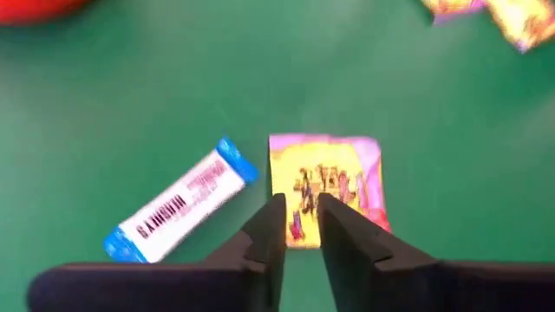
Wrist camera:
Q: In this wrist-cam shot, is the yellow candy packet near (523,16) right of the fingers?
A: Yep.
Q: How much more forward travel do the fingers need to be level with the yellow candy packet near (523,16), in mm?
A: 222
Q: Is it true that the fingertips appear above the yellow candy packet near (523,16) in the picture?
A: Nope.
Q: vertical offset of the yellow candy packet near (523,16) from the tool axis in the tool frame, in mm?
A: 94 up
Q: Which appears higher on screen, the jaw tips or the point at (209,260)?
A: The jaw tips.
